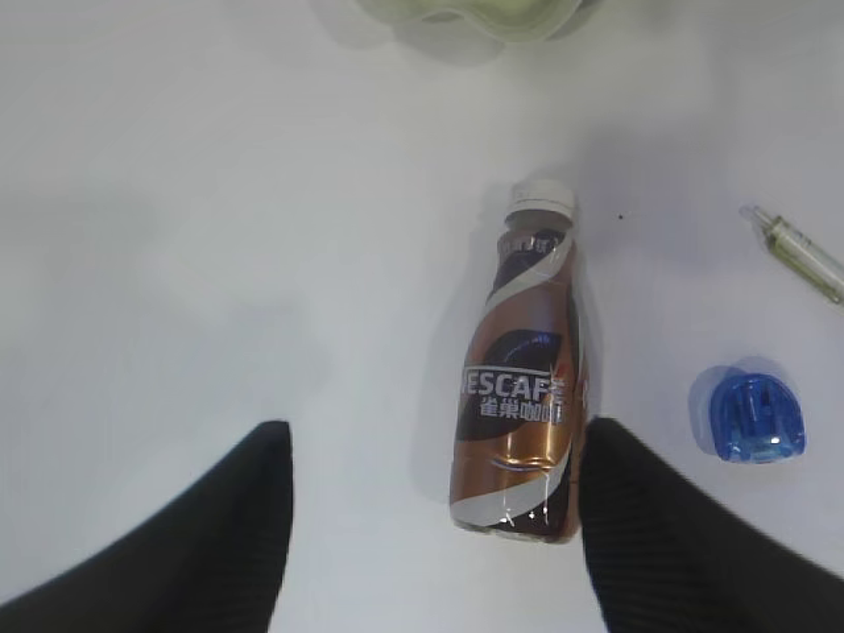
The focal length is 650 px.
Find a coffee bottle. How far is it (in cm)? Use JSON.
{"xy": [524, 383], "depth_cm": 27.3}
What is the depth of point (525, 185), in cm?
31.5
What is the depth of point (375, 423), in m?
0.336
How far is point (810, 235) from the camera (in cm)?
32.1
